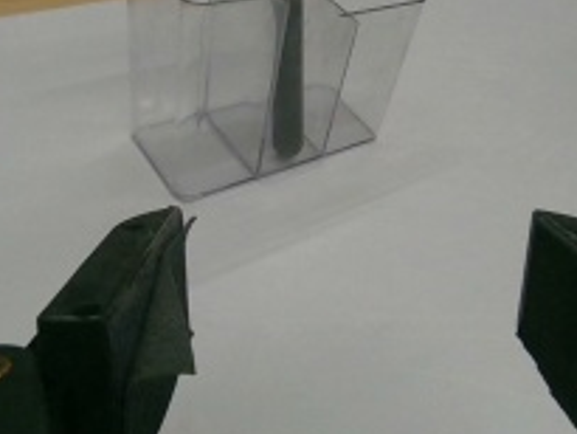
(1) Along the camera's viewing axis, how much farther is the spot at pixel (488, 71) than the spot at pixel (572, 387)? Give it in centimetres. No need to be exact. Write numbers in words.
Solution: Thirty-four centimetres.
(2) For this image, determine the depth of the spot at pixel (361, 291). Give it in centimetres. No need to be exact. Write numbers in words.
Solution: Twenty-seven centimetres.
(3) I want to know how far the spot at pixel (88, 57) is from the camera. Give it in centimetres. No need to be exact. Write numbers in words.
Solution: Thirty-six centimetres.
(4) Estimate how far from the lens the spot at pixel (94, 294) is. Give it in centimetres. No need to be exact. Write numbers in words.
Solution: Seven centimetres.
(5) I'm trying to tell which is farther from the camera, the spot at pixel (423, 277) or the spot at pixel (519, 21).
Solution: The spot at pixel (519, 21).
